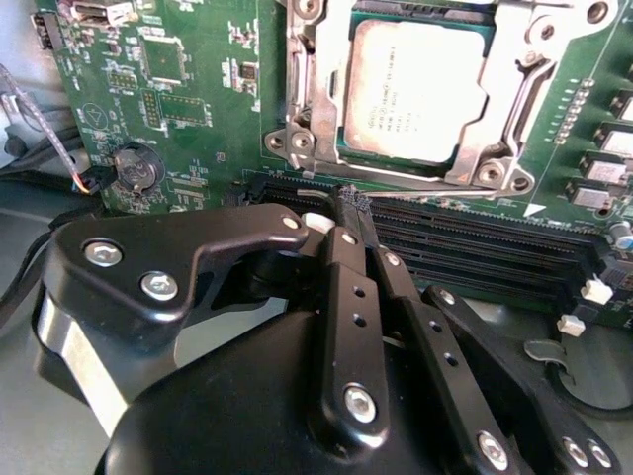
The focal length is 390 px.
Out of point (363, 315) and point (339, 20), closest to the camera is point (363, 315).
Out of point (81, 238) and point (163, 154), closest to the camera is point (81, 238).
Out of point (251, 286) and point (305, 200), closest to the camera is point (251, 286).
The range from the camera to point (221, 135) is 6.4 in.
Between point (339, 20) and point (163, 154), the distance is 3.9 in.
